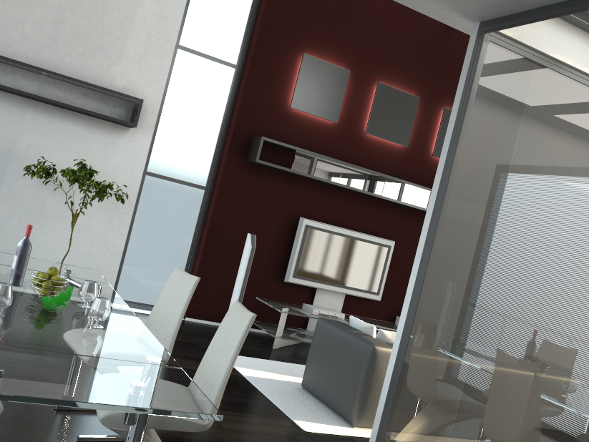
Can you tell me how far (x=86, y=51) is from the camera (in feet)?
21.6

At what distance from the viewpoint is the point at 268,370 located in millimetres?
5978

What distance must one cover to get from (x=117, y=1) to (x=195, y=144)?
177 cm

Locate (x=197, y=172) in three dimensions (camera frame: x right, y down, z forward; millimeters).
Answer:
(-1154, -573, 7484)

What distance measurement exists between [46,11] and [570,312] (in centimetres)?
584

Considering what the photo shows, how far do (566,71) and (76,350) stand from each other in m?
2.38

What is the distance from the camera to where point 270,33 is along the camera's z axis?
24.5 ft

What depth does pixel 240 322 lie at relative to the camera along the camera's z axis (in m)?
2.96

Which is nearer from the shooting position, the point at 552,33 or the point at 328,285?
the point at 552,33

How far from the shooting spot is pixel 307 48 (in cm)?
770

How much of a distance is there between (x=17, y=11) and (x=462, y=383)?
18.5 feet

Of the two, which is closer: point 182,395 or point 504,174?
point 182,395

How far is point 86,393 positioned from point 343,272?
619cm

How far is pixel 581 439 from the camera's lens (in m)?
2.39

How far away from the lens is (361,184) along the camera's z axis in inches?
311

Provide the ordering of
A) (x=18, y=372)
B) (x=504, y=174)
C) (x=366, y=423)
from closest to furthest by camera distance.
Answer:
(x=18, y=372) → (x=504, y=174) → (x=366, y=423)

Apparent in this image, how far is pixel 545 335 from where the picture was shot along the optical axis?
2623mm

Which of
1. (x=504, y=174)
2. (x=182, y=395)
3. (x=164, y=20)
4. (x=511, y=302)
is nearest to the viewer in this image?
(x=182, y=395)

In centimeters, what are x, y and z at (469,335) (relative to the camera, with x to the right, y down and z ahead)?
(82, 53, 299)

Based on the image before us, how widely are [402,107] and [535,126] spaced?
18.1ft

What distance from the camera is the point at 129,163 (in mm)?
6914

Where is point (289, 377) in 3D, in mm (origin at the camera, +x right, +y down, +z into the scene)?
(-48, 1452, 5918)

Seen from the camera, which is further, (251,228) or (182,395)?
(251,228)
